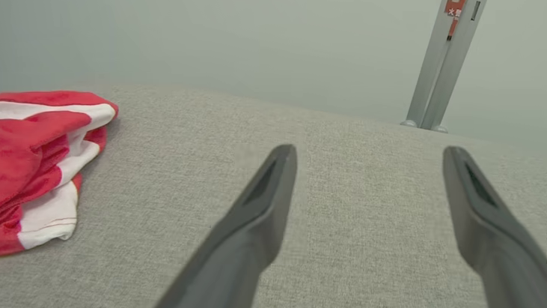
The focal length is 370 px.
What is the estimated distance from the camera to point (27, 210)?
0.27m

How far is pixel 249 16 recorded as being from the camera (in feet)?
2.23

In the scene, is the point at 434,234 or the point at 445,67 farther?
the point at 445,67

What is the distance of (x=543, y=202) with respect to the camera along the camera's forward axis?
30.8cm

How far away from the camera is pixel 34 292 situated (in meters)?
0.23

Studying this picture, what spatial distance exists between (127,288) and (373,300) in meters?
0.14

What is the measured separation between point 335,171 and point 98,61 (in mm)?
632

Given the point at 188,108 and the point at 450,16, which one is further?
the point at 450,16

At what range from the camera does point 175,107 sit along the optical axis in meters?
0.42

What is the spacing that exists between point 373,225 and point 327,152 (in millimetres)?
103

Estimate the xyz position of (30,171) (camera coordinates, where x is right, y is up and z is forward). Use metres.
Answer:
(-0.151, -0.011, 0.265)

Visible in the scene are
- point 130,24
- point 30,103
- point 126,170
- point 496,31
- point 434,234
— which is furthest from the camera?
point 130,24

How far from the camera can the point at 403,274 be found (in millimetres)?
236

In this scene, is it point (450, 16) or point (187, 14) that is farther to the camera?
point (187, 14)

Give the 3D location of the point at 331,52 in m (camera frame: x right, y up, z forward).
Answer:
(0.110, 0.193, 0.685)

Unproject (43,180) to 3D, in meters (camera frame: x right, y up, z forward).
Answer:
(-0.147, -0.017, 0.272)

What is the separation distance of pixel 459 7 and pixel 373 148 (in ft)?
1.36

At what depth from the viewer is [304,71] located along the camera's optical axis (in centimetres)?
71.6

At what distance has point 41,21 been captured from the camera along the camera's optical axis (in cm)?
76.1

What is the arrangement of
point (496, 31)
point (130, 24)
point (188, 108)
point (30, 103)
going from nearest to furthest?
1. point (30, 103)
2. point (188, 108)
3. point (496, 31)
4. point (130, 24)

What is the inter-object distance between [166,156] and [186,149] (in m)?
0.02

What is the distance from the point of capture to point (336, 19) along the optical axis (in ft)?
2.14

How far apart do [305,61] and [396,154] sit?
1.288 feet
